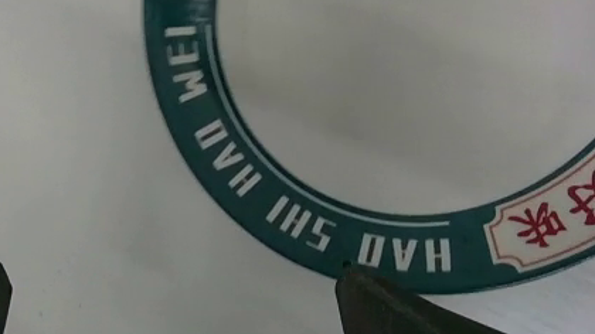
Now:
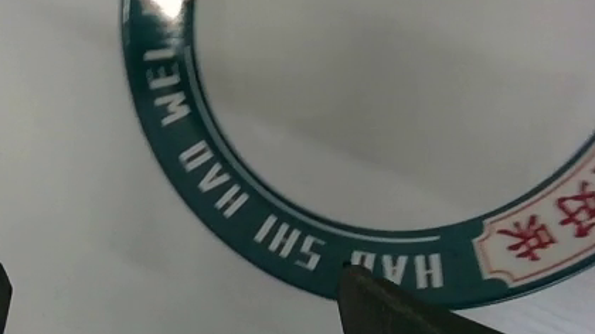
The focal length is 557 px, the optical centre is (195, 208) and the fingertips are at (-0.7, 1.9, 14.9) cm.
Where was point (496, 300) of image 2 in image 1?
[504, 285]
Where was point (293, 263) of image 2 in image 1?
[304, 244]
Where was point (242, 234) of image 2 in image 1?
[255, 213]
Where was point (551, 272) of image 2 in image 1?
[560, 258]
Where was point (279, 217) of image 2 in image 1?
[291, 198]
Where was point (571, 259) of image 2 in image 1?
[580, 246]
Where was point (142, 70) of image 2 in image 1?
[162, 45]
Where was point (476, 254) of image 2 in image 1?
[487, 239]
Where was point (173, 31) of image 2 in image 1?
[195, 9]
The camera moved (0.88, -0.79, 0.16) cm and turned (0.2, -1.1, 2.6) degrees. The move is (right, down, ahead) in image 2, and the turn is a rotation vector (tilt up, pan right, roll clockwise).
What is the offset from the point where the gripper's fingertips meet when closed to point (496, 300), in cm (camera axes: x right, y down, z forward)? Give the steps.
Match in image 1: (504, 285)
Lens distortion: small
Without the rotation = (504, 285) rotated by (-0.2, 1.1, -2.6) degrees = (522, 273)
Parallax in y = 273 - 300 = -27 px
Pixels from centre = 273 - 208 = 65 px
Depth = (focal length * move down - pixels from centre * move ahead) / parallax = (557 * (-0.79) - 65 * 0.16) / (-27) = (-440.03 - 10.4) / (-27) = -450.43 / (-27) = 16.7 cm
Right of the camera = (x - centre x) * depth / focal length = (496 - 195) * 16.7 / 557 = 9.0 cm
Down from the camera = (y - centre y) * depth / focal length = (300 - 208) * 16.7 / 557 = 2.8 cm
Offset = (right, down, depth) - fingertips = (9.0, 2.8, 16.7) - (-0.7, 1.9, 14.9) = (9.7, 0.9, 1.8) cm
Between the fingers? no
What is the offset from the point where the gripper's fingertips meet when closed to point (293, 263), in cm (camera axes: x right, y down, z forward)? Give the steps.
Match in image 1: (304, 244)
Lens distortion: small
Without the rotation = (304, 244) rotated by (-0.2, 1.1, -2.6) degrees = (317, 241)
Parallax in x = 317 - 293 = 24 px
Pixels from centre = 317 - 195 = 122 px
Depth = (focal length * move right - pixels from centre * move ahead) / parallax = (557 * 0.88 - 122 * 0.16) / 24 = (490.16 - 19.52) / 24 = 470.64 / 24 = 19.6 cm
Right of the camera = (x - centre x) * depth / focal length = (293 - 195) * 19.6 / 557 = 3.4 cm
Down from the camera = (y - centre y) * depth / focal length = (263 - 208) * 19.6 / 557 = 1.9 cm
Offset = (right, down, depth) - fingertips = (3.4, 1.9, 19.6) - (-0.7, 1.9, 14.9) = (4.1, 0.0, 4.7) cm
Between the fingers? no
